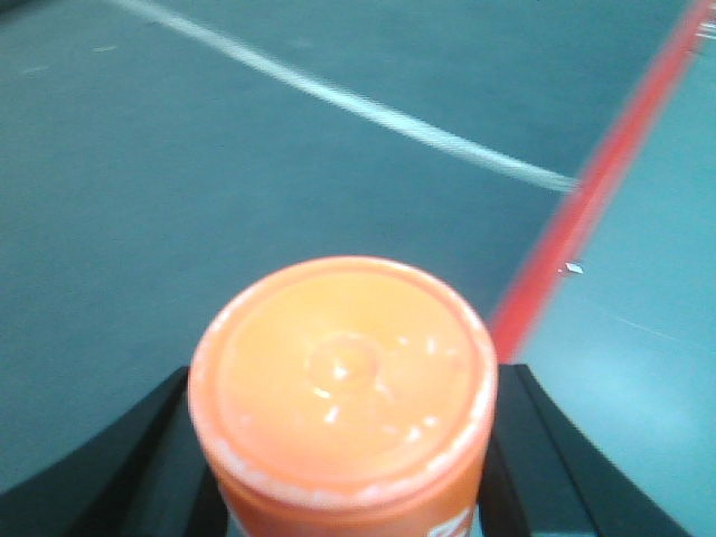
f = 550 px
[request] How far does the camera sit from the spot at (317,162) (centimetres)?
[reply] 61.2 centimetres
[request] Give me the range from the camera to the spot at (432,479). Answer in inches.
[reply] 3.0 inches
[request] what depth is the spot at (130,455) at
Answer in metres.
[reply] 0.084 metres
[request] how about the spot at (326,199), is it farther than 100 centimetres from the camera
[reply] No
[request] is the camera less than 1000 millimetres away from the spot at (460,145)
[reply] Yes
